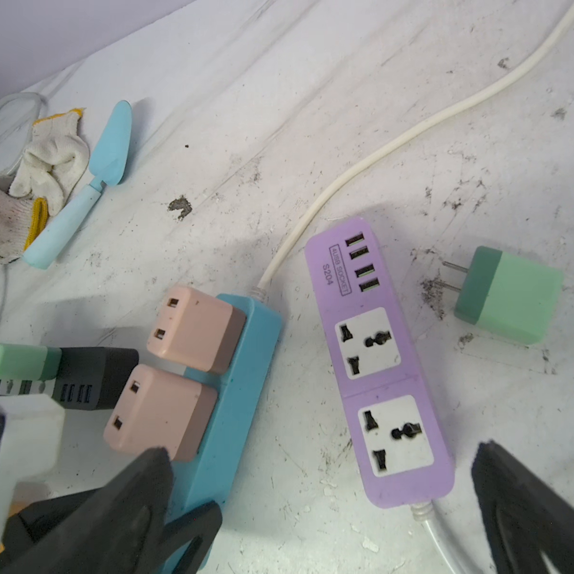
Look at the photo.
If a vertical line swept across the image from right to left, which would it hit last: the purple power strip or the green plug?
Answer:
the purple power strip
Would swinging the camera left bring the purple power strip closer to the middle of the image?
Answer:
no
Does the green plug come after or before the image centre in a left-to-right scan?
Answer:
after
